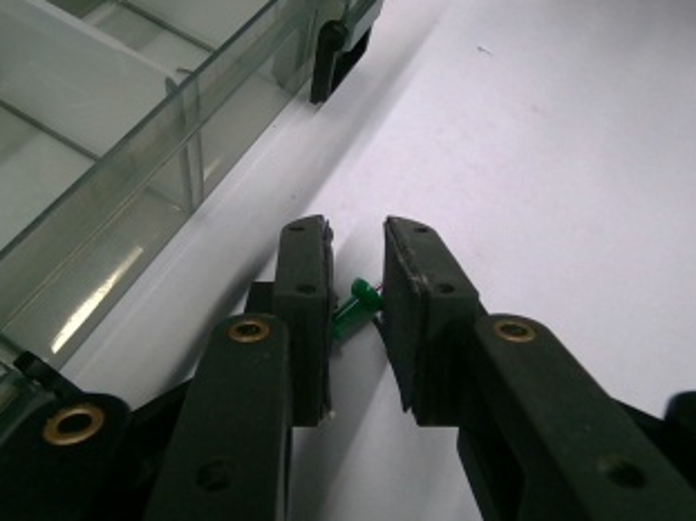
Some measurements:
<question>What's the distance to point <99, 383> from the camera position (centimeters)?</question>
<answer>~9.4 centimeters</answer>
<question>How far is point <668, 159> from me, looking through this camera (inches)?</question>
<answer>~6.3 inches</answer>
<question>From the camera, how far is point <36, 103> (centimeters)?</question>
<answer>~10.9 centimeters</answer>
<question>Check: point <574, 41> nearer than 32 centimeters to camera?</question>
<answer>yep</answer>
